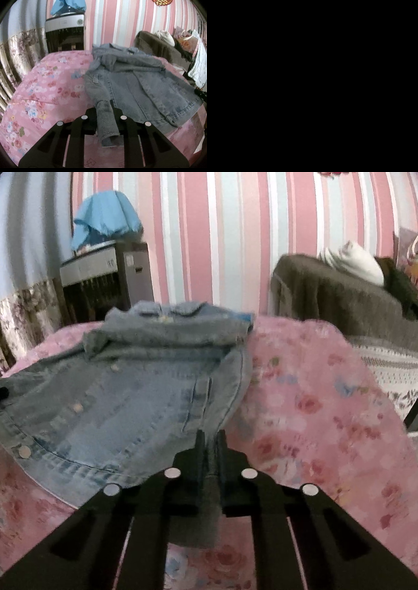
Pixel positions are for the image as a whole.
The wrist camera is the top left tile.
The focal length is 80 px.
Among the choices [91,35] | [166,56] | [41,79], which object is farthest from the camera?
[91,35]

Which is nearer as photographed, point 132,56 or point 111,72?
point 111,72

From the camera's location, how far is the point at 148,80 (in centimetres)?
28.1

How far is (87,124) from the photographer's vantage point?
0.072 m

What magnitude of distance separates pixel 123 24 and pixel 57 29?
2.429ft

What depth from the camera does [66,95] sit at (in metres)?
0.211

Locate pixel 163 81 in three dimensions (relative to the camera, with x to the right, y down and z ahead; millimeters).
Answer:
(268, -5, 284)

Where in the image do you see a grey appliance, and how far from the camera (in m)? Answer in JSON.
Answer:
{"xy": [64, 32], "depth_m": 0.505}

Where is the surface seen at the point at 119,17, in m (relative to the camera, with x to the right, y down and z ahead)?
(0.186, -0.778, 0.692)

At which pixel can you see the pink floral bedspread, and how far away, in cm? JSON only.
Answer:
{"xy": [45, 90], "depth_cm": 21.4}

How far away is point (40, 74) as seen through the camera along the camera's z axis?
0.903 ft

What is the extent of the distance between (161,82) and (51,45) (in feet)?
2.771

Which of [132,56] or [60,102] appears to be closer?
[60,102]

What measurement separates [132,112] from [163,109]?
3.79 inches

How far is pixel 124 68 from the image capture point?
12.47 inches

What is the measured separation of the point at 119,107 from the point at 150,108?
84 mm

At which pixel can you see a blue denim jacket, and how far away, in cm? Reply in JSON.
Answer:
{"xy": [142, 84], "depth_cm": 24.9}

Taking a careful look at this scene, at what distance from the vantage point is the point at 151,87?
0.248m

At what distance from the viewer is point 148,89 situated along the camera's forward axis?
0.233 metres

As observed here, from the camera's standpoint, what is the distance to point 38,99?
18.2 centimetres
